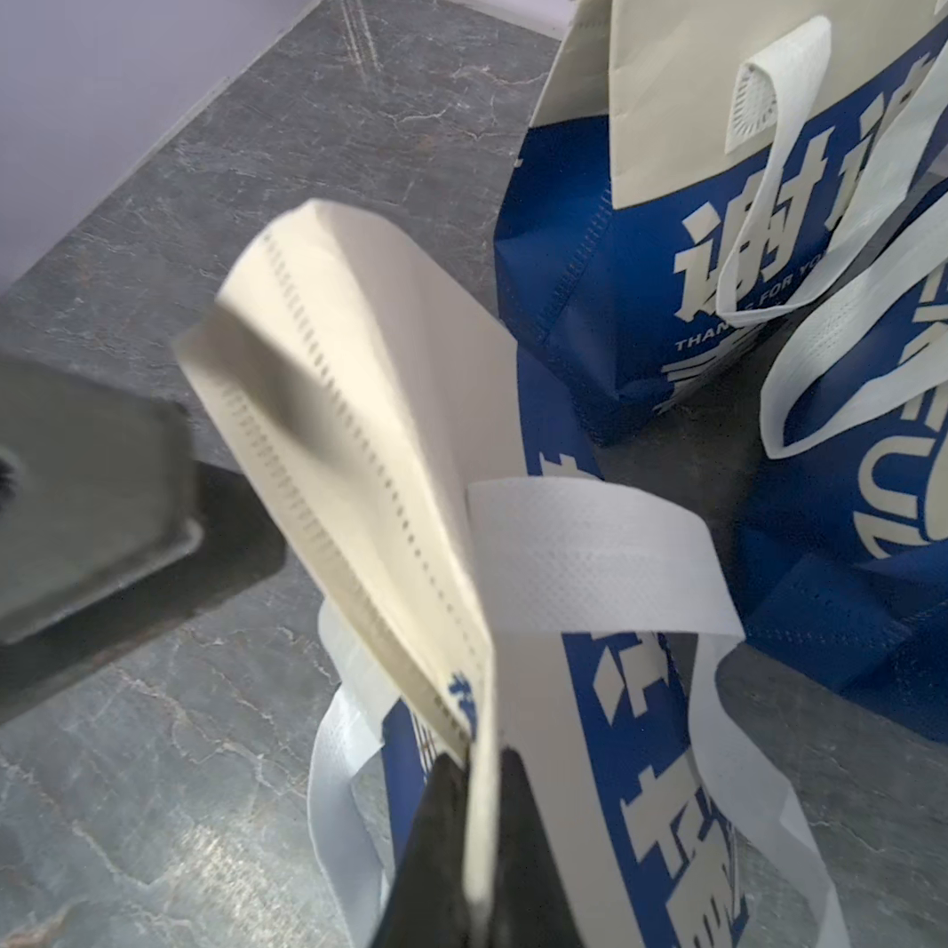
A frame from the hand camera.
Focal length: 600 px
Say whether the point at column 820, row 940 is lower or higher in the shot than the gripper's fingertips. lower
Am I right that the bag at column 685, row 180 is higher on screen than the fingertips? yes
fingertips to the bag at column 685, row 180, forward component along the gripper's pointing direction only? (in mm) 161
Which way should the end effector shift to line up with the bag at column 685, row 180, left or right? right
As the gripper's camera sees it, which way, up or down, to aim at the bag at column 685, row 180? up
